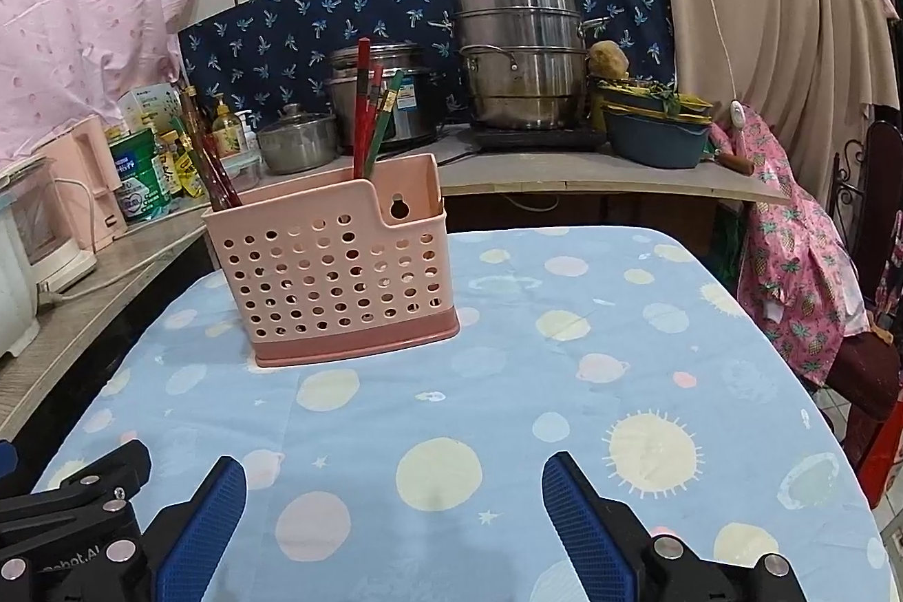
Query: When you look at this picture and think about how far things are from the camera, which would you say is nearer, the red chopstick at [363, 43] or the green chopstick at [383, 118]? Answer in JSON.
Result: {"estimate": "red chopstick"}
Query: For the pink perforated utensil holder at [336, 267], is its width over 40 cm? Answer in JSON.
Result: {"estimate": false}
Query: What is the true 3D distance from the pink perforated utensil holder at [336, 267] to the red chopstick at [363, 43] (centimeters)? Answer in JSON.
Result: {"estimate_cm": 17}
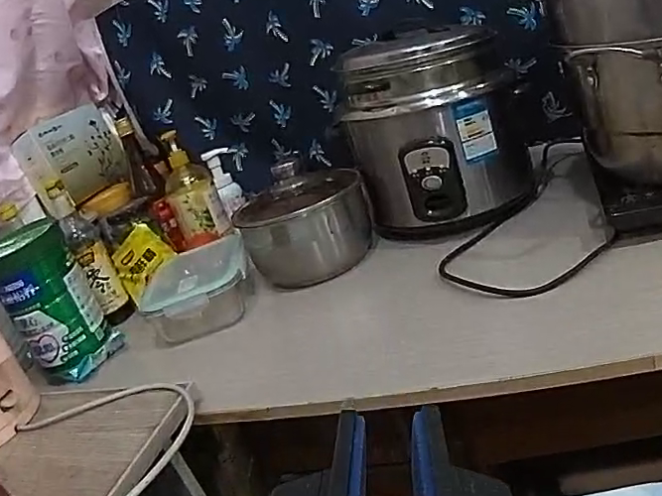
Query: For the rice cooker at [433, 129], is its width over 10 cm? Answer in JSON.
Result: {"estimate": true}
